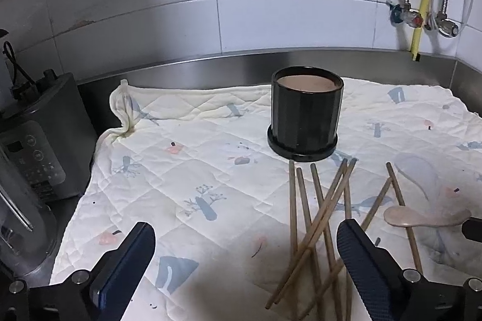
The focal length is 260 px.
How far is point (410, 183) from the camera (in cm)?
31.9
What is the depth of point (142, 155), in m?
0.395
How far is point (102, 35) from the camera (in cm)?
38.4
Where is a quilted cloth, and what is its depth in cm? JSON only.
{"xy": [190, 164], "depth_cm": 37.5}
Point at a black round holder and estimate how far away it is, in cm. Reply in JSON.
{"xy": [307, 95], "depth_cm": 31.1}
